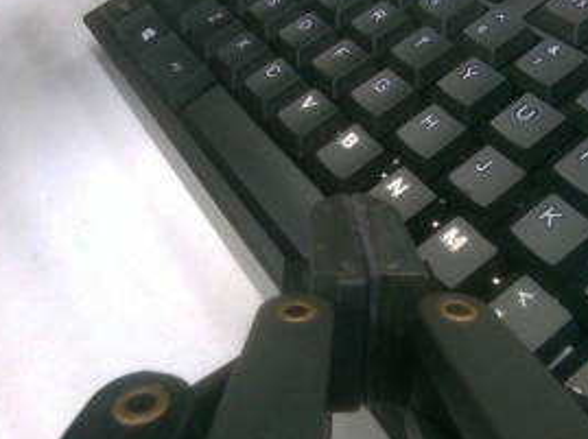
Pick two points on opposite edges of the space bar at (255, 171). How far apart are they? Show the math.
Real span: about 1.4 cm
Opposite edges: (242, 183), (280, 150)
Span in the image = sqrt((280 - 242)^2 + (183 - 150)^2) = 50 px
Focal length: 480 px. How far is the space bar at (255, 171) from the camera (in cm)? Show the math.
Depth = focal length * real span / span in the image = 480 * 1.4 / 50 = 13.4 cm
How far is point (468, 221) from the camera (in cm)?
11.2
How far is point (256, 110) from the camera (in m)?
0.14
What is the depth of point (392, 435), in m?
0.09
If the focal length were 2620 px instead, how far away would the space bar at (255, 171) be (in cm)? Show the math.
Depth = focal length * real span / span in the image = 2620 * 1.4 / 50 = 73.4 cm
